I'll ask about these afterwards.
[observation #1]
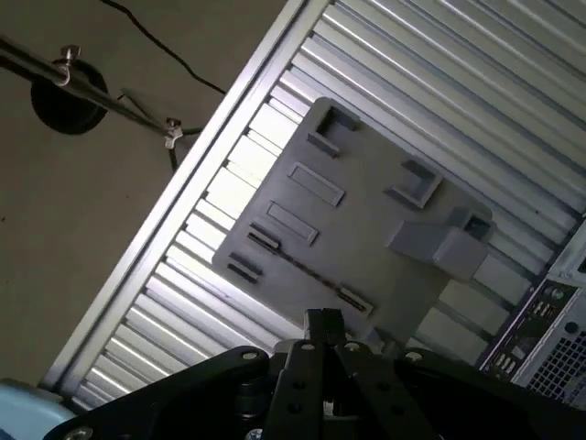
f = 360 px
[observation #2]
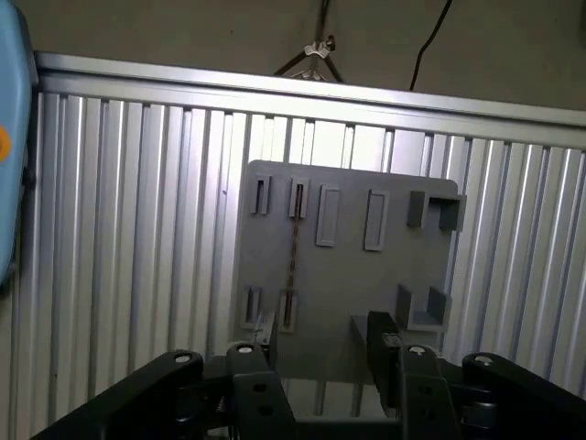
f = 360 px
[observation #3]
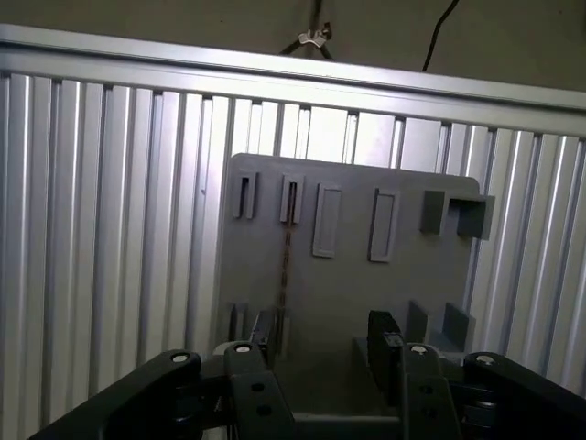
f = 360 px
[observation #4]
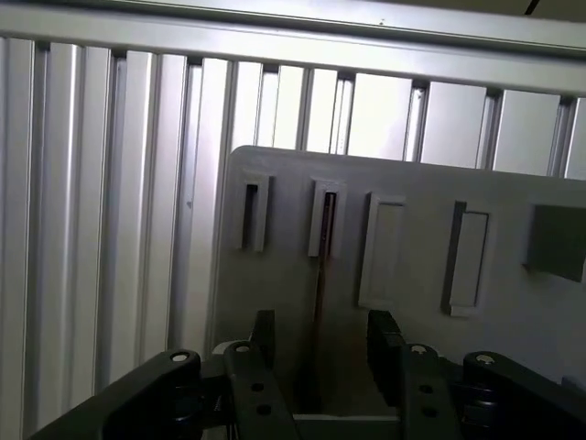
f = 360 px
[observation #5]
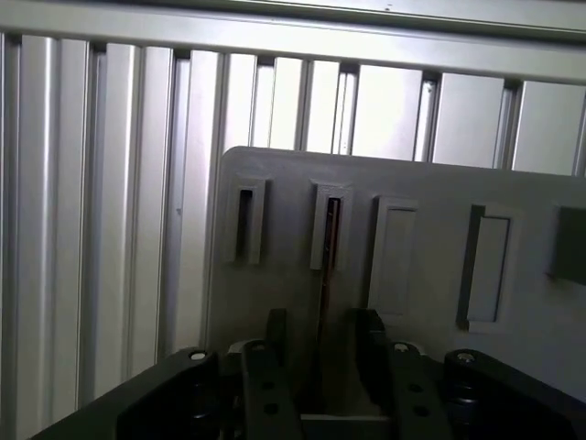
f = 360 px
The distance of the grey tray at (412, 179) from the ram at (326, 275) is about 59 mm.
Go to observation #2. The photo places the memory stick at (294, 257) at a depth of 351 mm.
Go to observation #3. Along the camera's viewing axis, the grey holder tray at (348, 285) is 300 mm out.
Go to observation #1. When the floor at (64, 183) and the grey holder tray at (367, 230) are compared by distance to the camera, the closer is the grey holder tray.
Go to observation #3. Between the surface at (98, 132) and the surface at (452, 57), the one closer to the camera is the surface at (98, 132).
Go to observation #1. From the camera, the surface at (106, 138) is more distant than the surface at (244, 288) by 751 mm.
